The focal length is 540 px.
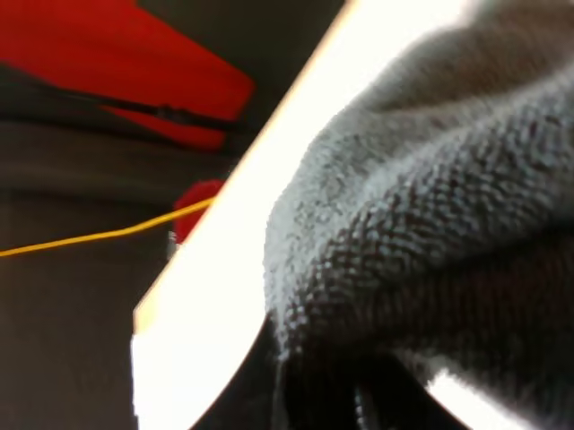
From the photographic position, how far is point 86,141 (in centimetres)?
114.5

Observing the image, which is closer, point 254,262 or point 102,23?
point 254,262

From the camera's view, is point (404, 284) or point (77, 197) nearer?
point (404, 284)

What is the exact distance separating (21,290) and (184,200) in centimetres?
35.9

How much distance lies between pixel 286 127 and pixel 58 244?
80.7cm

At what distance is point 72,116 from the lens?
1130mm

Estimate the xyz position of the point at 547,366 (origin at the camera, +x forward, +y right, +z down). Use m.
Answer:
(0.097, 0.045, 0.025)

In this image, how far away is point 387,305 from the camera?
93mm

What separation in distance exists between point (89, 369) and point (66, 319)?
10.9cm

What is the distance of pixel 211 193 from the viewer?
1.131 m

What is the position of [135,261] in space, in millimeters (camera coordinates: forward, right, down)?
(1161, -334, 80)

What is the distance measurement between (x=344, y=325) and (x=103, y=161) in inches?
45.09

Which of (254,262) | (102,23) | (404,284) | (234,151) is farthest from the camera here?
(234,151)

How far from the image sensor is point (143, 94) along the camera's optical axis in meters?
1.169

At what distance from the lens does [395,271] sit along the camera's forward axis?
3.68 inches

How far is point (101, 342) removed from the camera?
1.103 metres

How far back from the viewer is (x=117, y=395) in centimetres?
110.4

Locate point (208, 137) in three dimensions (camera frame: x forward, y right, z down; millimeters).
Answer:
(1246, -194, -196)

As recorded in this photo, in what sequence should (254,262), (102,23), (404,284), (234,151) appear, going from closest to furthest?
1. (404,284)
2. (254,262)
3. (102,23)
4. (234,151)

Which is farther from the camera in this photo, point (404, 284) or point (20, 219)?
point (20, 219)

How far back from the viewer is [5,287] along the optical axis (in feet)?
3.430

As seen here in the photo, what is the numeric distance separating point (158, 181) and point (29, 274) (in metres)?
0.317

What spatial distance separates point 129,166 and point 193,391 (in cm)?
70.2
